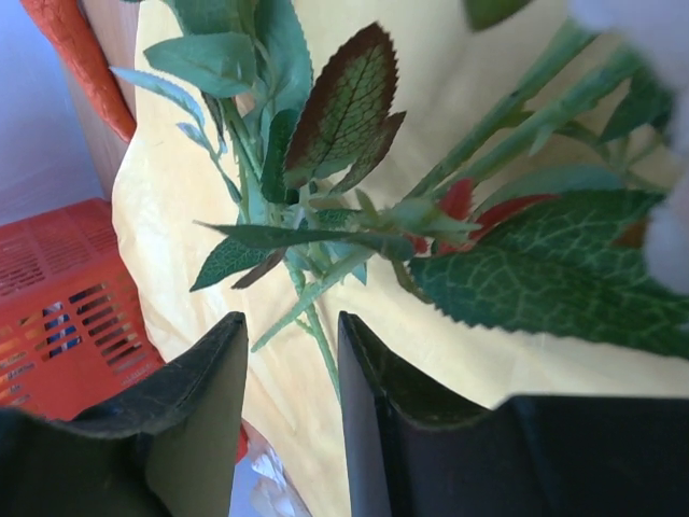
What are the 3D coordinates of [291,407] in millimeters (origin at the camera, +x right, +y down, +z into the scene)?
(-44, 122, 377)

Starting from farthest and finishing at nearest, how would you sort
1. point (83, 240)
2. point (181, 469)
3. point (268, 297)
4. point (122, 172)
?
point (83, 240), point (122, 172), point (268, 297), point (181, 469)

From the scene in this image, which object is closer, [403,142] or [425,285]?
[425,285]

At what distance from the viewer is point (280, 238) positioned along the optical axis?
0.286 ft

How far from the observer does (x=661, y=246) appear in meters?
0.067

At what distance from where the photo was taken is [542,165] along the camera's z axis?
9.3cm

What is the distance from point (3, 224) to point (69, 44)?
0.473 meters

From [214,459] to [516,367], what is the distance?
89mm

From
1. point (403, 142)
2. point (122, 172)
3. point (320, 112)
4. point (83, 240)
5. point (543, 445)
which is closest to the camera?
point (543, 445)

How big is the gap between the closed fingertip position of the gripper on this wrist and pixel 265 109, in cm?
7.0

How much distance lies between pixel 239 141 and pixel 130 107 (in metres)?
0.220

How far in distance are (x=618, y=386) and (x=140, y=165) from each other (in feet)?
1.067

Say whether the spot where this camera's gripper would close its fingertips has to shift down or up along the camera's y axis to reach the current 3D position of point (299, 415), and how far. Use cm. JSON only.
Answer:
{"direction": "down", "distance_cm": 10.7}

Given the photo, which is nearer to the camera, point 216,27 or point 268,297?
point 216,27

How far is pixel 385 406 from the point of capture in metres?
0.074

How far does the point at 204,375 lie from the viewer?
8.5 centimetres

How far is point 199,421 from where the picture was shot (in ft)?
0.244

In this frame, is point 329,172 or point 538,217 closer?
point 538,217

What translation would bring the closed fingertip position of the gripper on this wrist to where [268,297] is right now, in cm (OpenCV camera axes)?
(-2.7, 0.8, 14.2)

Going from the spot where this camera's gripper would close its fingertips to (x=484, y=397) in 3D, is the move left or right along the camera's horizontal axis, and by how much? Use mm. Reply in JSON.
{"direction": "right", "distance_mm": 67}

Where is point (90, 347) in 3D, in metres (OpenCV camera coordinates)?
(-0.270, 0.095, 0.465)

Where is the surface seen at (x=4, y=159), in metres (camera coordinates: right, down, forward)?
(-0.448, -0.130, 0.561)

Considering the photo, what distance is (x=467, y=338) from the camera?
149mm

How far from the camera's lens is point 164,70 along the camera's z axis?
14.0 centimetres

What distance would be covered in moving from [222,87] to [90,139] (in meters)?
0.486

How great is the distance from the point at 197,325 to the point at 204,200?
16.1 centimetres

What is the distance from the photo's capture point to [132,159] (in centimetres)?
33.2
